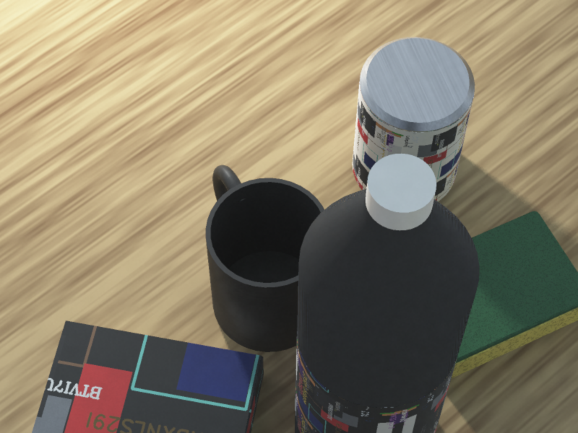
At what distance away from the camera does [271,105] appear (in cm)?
97.0

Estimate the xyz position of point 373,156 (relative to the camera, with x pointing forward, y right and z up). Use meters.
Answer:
(0.880, 0.056, 0.040)

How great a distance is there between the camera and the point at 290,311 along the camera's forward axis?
826 mm

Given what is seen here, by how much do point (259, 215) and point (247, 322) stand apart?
72mm

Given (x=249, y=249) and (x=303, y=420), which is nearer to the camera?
(x=303, y=420)

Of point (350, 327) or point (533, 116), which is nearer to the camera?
point (350, 327)

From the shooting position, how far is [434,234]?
1.968ft

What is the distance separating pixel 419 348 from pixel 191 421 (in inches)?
9.21

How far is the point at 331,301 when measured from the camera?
0.623 meters

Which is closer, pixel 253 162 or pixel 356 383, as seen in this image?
pixel 356 383

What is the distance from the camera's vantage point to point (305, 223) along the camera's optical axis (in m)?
0.854

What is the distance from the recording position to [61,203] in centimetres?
92.9

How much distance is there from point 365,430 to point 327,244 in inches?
5.74

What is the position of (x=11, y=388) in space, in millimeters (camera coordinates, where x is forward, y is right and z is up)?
(861, -180, -112)

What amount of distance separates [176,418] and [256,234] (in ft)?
0.454

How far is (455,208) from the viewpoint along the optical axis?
0.928 m

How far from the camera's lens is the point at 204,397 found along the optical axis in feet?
2.708
